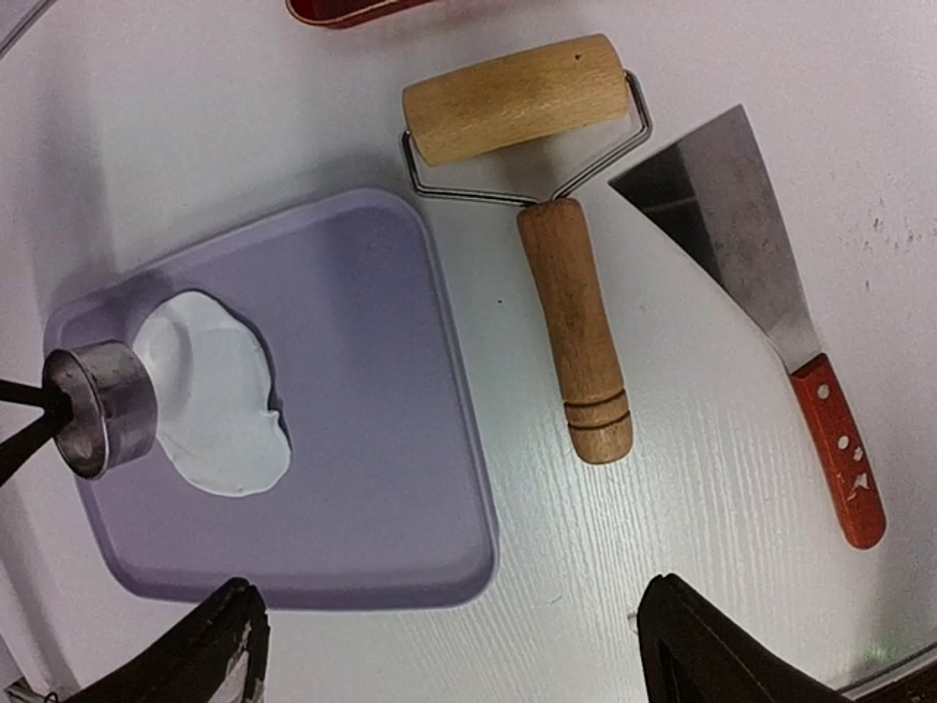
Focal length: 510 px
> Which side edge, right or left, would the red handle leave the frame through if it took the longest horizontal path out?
left
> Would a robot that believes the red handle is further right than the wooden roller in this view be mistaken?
no
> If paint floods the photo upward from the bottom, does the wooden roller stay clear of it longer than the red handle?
yes
